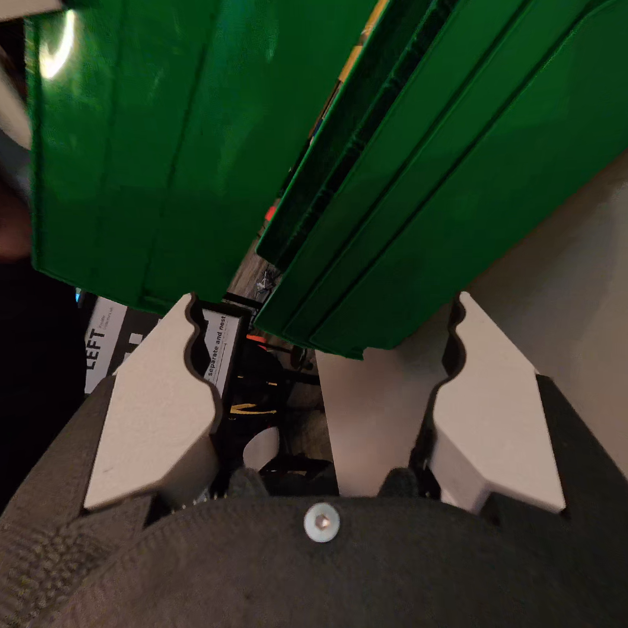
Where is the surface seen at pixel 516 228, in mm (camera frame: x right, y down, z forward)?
(151, -64, 216)

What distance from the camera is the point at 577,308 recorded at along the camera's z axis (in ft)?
0.605

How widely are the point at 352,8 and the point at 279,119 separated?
0.150 ft

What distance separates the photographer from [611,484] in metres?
0.056

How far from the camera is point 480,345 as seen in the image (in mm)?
92

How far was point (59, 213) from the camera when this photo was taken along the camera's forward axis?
0.515 ft

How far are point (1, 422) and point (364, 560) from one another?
35.6 centimetres

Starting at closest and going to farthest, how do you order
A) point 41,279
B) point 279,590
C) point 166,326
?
1. point 279,590
2. point 166,326
3. point 41,279

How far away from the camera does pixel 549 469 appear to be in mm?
59

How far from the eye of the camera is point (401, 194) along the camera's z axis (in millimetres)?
179

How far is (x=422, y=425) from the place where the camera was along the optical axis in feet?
0.262

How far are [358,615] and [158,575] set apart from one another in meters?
0.029

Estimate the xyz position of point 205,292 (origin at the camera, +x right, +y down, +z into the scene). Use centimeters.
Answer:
(-7.2, -1.5, 20.5)

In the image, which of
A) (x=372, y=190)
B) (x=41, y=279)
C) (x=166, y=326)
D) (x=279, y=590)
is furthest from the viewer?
(x=41, y=279)

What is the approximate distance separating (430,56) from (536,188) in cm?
11.8

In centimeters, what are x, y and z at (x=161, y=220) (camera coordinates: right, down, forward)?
(-8.1, -5.0, 16.5)

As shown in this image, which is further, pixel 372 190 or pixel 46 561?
pixel 372 190

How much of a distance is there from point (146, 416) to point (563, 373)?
0.225m

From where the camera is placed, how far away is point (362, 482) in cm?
30.2

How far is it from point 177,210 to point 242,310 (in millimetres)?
553

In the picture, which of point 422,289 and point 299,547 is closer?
point 299,547

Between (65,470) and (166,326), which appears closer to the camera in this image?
(65,470)

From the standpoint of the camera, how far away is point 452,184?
0.587 ft
